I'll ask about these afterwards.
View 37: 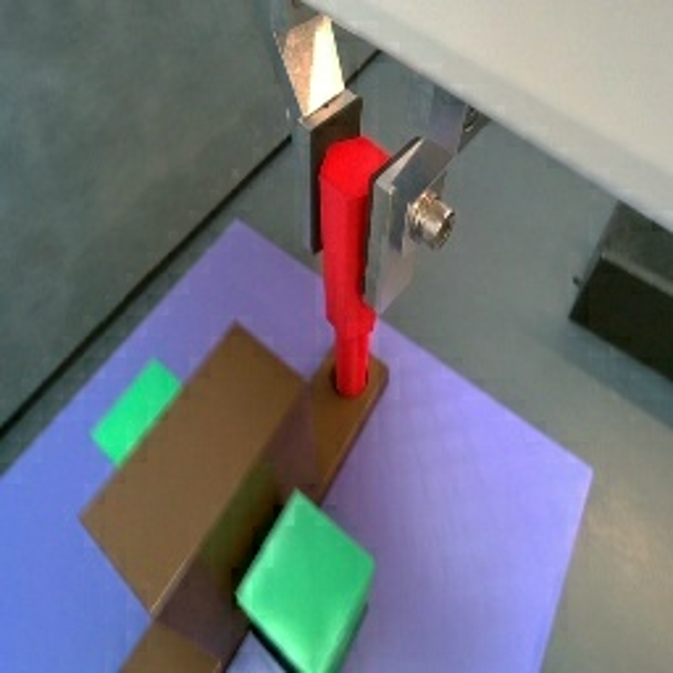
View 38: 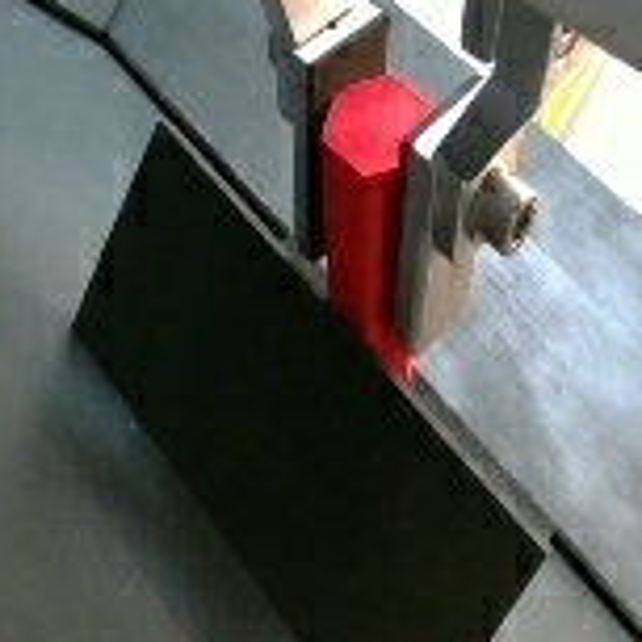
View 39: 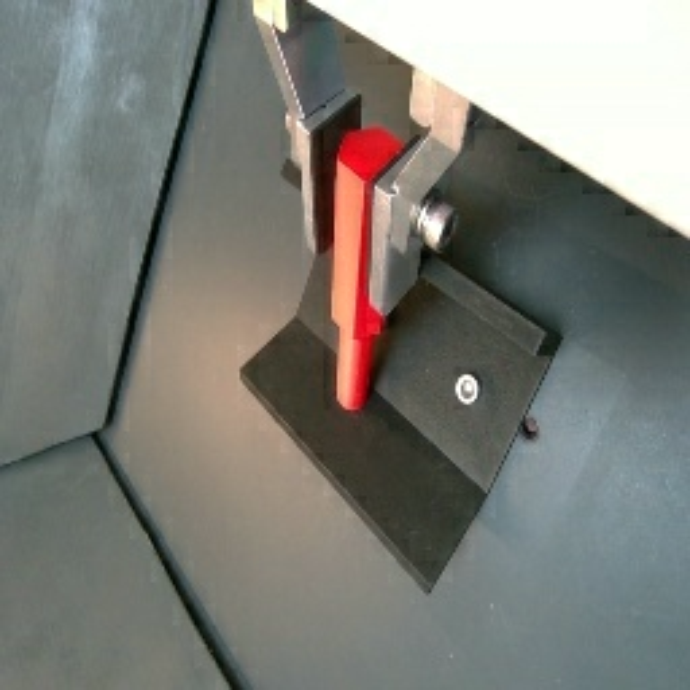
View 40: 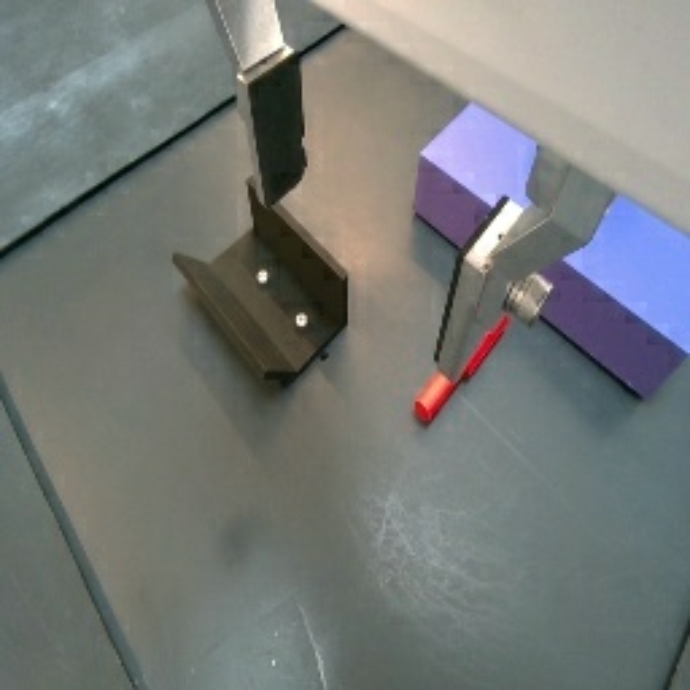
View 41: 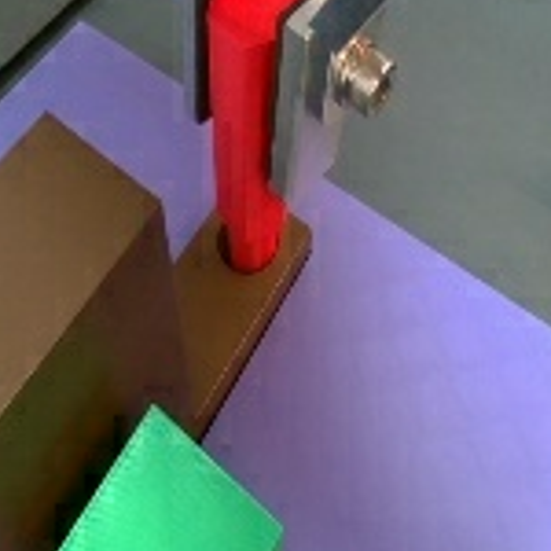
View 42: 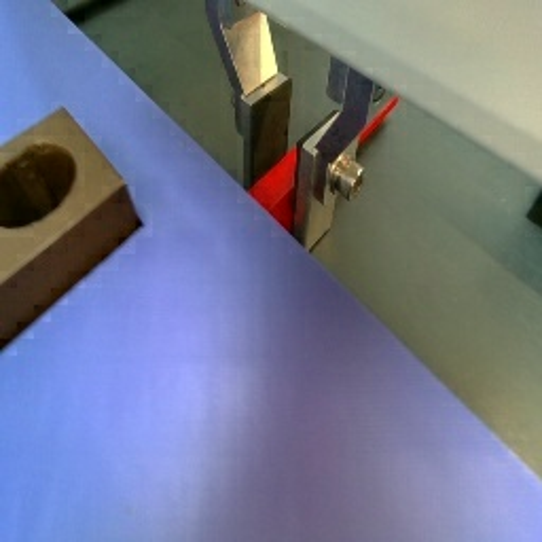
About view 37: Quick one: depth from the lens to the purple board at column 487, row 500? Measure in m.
about 0.187 m
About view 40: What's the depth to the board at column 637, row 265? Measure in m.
about 0.313 m
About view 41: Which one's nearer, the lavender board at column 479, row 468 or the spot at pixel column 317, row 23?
the spot at pixel column 317, row 23
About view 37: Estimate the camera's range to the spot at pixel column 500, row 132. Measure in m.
about 0.402 m
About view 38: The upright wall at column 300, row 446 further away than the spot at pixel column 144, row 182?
nope
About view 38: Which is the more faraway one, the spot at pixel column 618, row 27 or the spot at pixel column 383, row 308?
the spot at pixel column 383, row 308
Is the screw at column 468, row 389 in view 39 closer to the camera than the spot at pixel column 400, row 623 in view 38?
nope
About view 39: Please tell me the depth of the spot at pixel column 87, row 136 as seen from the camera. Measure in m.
about 0.291 m
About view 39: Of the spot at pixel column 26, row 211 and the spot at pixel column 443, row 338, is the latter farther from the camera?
nope
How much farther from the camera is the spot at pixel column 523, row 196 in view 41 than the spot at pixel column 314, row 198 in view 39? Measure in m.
0.139 m
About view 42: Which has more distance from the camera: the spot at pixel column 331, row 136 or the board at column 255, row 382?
the spot at pixel column 331, row 136
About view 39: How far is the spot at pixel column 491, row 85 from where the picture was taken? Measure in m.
about 0.068 m
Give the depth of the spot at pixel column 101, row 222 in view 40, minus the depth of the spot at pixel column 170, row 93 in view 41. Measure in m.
0.187 m
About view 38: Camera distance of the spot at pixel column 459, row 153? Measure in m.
about 0.111 m
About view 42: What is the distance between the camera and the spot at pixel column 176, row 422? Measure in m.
about 0.061 m
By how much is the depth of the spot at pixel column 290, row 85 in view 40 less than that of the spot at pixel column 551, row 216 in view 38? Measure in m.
0.290 m
